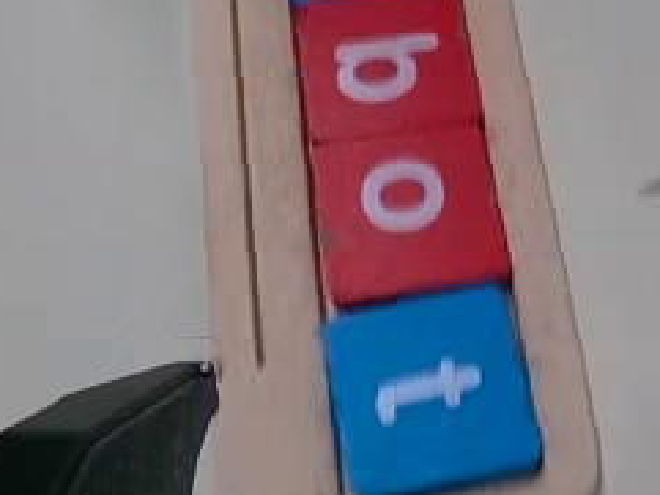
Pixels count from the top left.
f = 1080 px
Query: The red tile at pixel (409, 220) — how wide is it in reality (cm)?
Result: 3.1
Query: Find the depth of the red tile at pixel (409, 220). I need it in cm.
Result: 18.3
